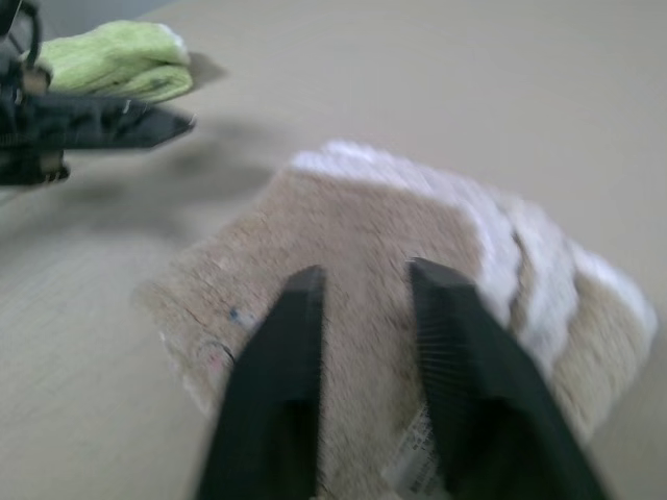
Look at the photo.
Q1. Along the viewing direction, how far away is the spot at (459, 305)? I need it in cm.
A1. 7.6 cm

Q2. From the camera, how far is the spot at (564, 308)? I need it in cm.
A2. 10.1 cm

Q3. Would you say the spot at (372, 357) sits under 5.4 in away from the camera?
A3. Yes

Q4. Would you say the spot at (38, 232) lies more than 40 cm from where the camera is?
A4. No

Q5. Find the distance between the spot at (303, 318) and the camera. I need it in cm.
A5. 7.6 cm

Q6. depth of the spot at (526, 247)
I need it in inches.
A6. 4.4 in

